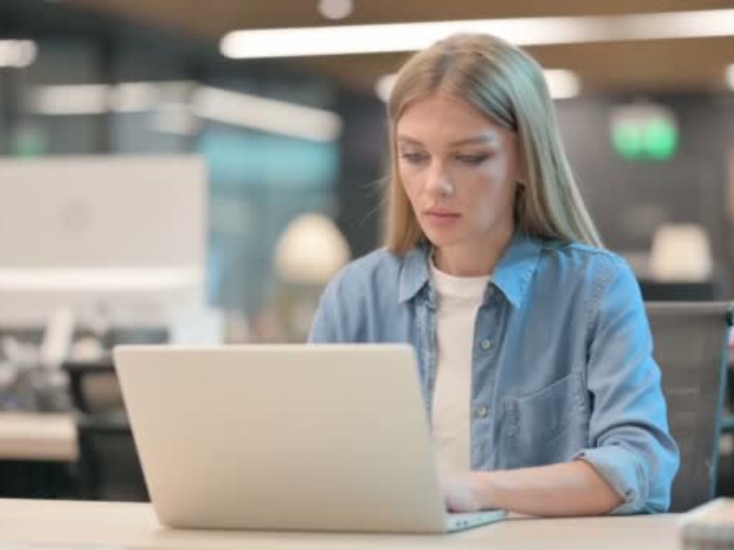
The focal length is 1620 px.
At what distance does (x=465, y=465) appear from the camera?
7.50 feet

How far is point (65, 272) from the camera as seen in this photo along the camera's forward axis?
5261mm

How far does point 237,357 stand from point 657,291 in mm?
3385

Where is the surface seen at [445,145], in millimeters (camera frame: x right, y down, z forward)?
(105, -174, 2174)

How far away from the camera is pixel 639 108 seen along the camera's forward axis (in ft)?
45.6

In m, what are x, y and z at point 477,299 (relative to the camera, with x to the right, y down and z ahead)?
(0.16, 0.04, 2.35)

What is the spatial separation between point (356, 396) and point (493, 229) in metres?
0.71

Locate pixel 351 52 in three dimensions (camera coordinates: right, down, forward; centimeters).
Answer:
(-11, -163, 1186)

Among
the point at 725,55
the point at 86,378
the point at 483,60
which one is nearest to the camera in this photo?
the point at 483,60

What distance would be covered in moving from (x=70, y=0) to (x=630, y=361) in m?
8.88

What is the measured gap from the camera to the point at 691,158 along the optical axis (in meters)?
13.8

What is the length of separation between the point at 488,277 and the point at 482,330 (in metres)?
0.09

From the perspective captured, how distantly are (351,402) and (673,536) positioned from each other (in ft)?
1.29

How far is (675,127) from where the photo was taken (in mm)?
13925

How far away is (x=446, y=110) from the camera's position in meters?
2.20

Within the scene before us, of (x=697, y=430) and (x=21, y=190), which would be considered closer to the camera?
(x=697, y=430)

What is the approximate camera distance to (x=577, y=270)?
2291mm

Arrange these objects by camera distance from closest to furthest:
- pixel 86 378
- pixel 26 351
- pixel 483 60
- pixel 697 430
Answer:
1. pixel 483 60
2. pixel 697 430
3. pixel 86 378
4. pixel 26 351

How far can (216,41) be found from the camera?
39.1 feet

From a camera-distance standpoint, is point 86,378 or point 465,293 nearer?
point 465,293

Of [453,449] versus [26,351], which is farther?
[26,351]

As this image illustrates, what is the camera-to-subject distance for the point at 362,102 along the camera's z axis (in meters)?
15.1

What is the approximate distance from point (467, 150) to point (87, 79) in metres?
9.76
